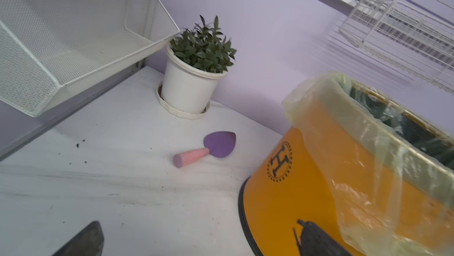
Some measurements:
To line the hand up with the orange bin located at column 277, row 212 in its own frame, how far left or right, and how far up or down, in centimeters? 10.8 cm right, 15.9 cm down
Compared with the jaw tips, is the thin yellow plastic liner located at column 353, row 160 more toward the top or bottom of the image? top
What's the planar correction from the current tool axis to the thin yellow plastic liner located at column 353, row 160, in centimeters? 14.4 cm right, 3.0 cm down
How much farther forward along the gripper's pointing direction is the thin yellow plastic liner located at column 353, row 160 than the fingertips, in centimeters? 9.1 cm
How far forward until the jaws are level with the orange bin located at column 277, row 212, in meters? 0.142 m
